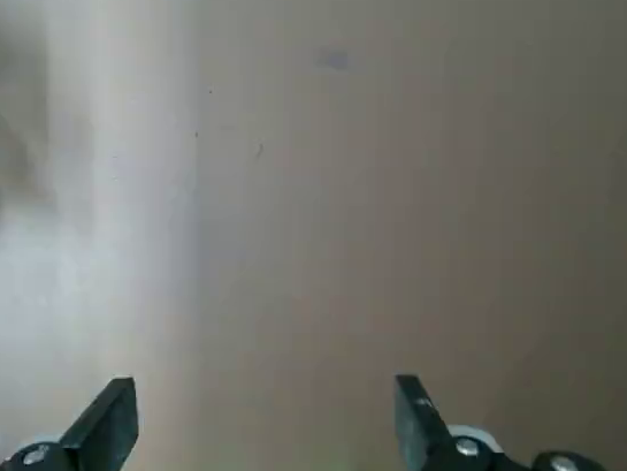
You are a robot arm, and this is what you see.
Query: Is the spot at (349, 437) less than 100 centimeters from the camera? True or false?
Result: True
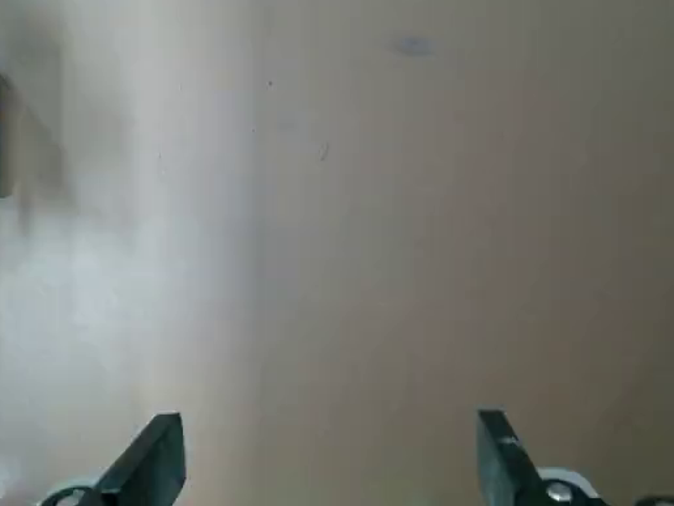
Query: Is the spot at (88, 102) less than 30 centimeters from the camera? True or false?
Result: False
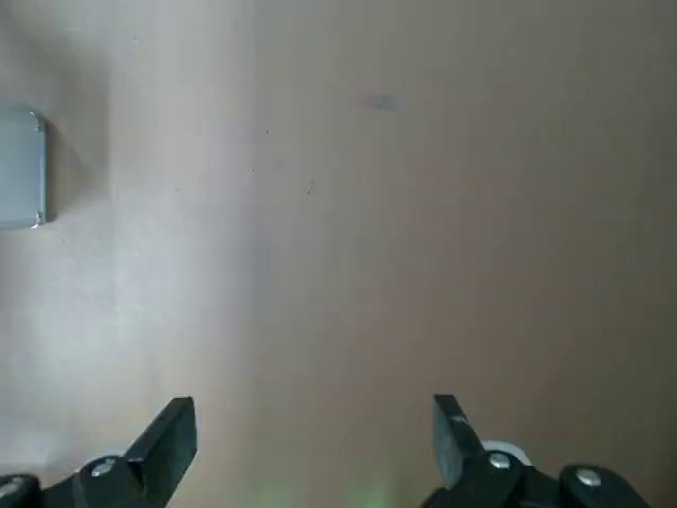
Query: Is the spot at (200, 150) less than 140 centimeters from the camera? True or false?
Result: True
